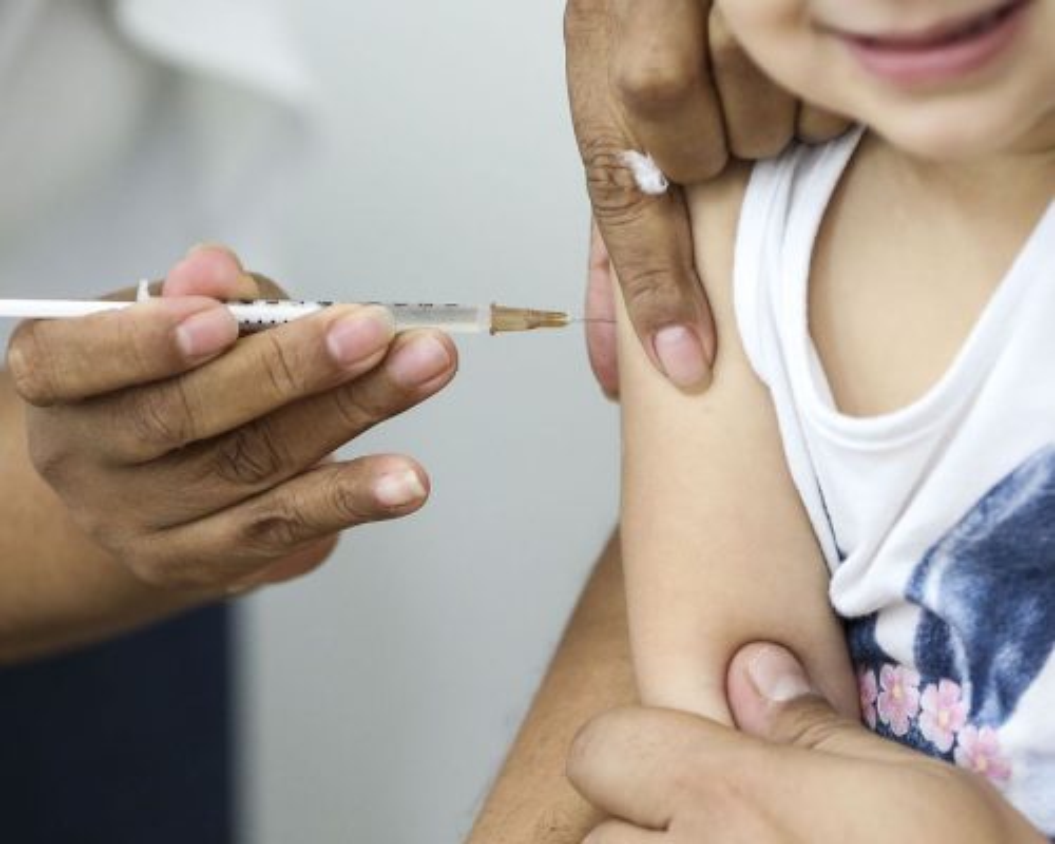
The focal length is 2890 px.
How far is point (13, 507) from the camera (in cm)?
87.5
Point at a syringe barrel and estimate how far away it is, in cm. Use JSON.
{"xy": [397, 311], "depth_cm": 73.8}
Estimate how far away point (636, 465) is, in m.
0.712
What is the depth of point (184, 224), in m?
0.940
